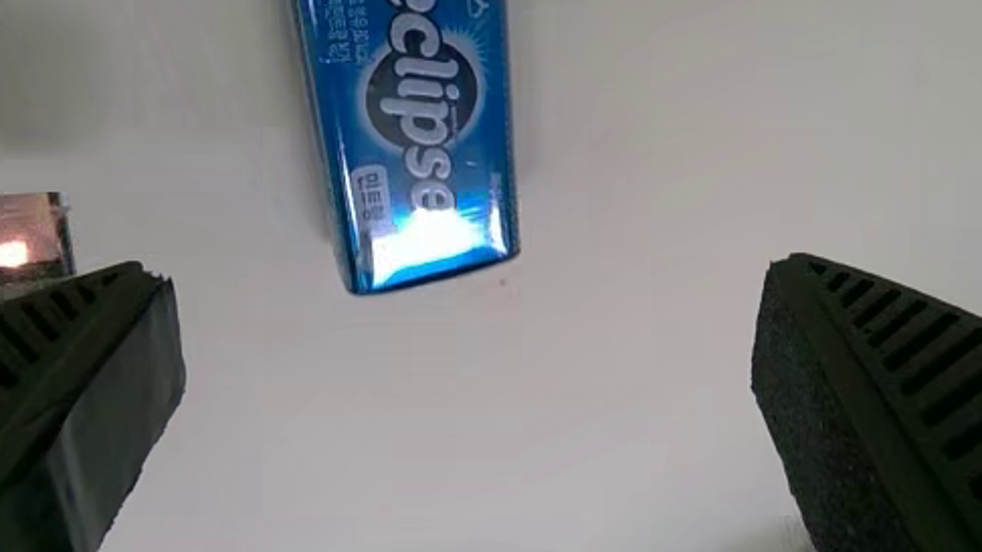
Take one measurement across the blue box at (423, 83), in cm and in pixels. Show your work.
Physical size ~ 3.4 cm
Opposite edges: (308, 95), (507, 75)
Apparent size = sqrt((507 - 308)**2 + (95 - 75)**2) = 200 px
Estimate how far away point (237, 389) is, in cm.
17.9
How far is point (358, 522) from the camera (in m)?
0.214
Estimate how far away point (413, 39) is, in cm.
12.8
